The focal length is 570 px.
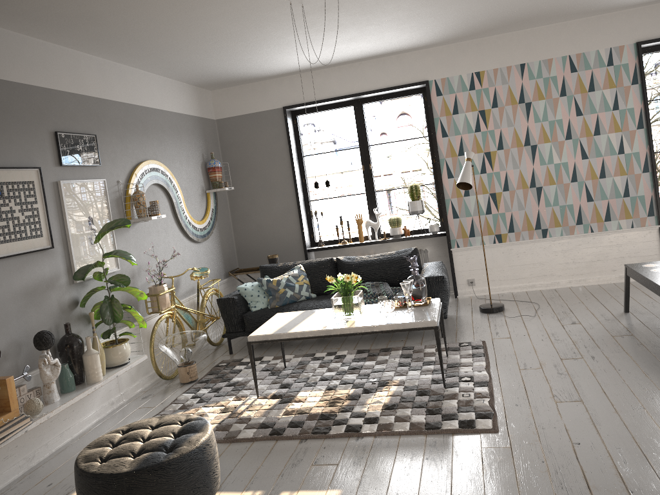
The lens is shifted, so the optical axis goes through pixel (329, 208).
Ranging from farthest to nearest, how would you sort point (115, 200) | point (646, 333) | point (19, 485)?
1. point (115, 200)
2. point (646, 333)
3. point (19, 485)

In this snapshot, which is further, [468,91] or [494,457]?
[468,91]

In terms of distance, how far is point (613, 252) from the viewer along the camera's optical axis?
21.2 ft

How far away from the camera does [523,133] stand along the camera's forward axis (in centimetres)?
660

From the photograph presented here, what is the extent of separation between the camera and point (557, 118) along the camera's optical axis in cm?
650

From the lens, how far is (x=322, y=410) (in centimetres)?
396

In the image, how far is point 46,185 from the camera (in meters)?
4.27

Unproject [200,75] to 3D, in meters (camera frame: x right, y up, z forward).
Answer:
(-1.46, 1.50, 6.43)

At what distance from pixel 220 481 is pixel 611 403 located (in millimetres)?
2370

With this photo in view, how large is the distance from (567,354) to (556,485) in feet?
6.16

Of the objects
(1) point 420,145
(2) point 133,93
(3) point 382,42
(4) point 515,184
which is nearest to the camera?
(2) point 133,93

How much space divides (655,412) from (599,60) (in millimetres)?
4337

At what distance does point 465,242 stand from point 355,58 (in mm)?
2547

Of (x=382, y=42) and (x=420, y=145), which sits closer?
(x=382, y=42)

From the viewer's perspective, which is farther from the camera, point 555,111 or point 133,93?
point 555,111

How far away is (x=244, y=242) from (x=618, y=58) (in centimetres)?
493

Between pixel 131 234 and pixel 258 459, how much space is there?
2648mm

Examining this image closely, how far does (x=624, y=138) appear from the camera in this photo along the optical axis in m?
6.36

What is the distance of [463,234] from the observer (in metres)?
6.83

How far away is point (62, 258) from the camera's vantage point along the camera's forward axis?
14.3ft

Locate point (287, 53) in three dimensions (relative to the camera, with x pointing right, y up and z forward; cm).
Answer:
(-45, 163, 600)

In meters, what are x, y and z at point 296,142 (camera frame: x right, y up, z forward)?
(-0.43, 0.86, 7.42)

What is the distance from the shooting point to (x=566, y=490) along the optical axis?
2651 mm
